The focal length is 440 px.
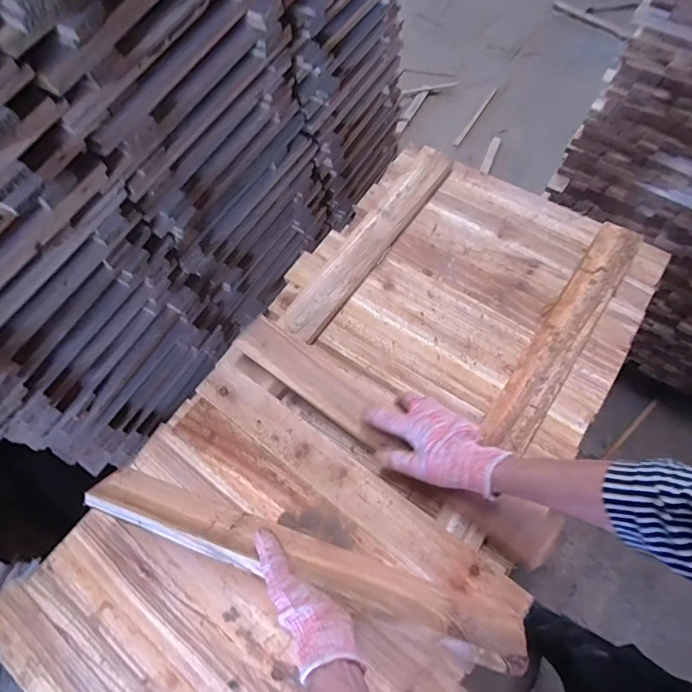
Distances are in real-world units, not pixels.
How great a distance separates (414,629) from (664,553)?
0.243 metres

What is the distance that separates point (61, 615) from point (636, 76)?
136.4 centimetres

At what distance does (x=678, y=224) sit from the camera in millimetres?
1085

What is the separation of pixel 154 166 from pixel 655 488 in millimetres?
897

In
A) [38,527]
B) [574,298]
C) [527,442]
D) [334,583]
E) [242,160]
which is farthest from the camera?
[38,527]

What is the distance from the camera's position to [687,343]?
1.312 metres

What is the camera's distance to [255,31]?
87.1 cm

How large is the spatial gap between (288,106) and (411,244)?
0.617m

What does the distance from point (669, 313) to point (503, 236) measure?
0.878 meters

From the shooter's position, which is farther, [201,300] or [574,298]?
[201,300]

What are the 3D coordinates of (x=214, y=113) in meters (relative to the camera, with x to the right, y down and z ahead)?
(-0.272, -0.480, 0.912)

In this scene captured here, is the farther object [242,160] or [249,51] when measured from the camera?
[242,160]

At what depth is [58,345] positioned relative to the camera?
2.816ft

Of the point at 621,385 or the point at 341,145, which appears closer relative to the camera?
the point at 341,145

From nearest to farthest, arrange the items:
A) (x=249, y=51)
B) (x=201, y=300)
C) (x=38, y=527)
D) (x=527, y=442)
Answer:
(x=527, y=442)
(x=249, y=51)
(x=201, y=300)
(x=38, y=527)

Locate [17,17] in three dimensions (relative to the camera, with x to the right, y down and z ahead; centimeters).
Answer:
(-39.3, -39.3, 52.8)

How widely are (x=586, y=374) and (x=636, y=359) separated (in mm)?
1106

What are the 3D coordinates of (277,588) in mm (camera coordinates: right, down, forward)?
(-68, 241, 439)

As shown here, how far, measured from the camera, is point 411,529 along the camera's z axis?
0.538m

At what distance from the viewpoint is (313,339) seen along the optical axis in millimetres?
672

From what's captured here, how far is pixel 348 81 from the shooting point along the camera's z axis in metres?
1.290

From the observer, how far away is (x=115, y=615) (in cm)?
52.5

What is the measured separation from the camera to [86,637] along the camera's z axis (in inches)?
20.27
